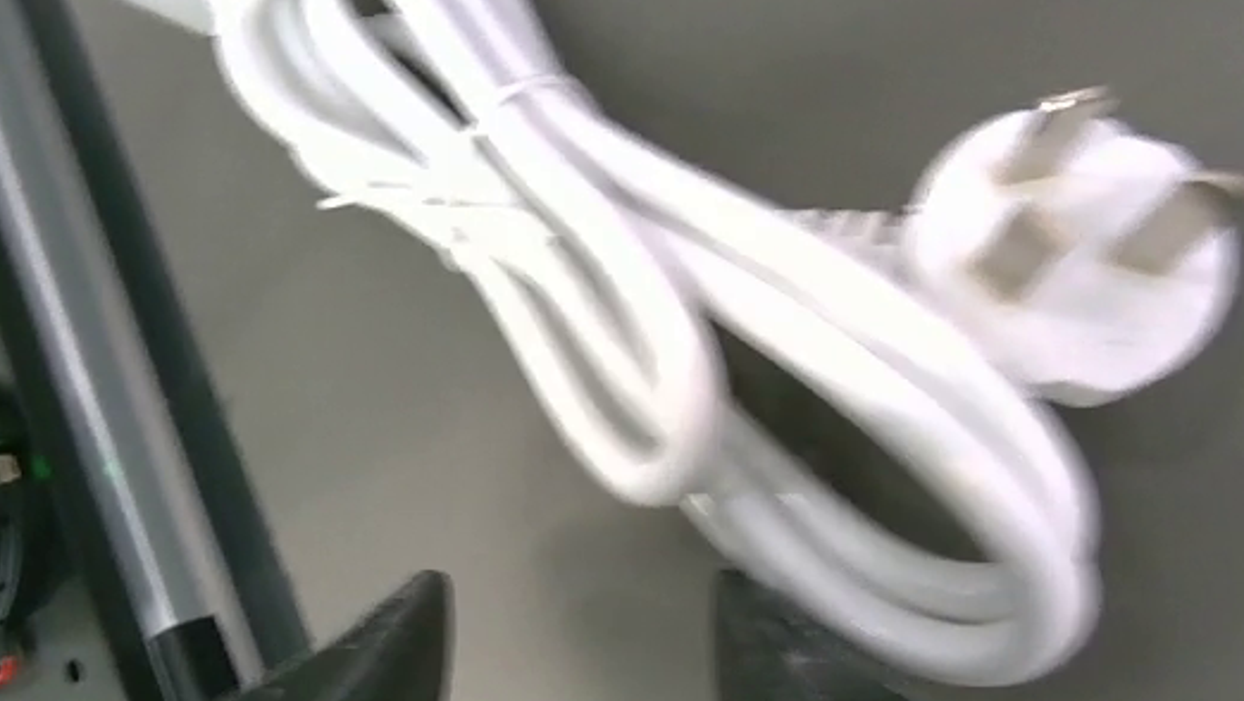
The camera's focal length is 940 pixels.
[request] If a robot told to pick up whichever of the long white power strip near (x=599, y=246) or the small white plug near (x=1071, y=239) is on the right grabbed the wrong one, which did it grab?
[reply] the long white power strip
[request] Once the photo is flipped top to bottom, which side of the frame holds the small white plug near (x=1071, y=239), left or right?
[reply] right
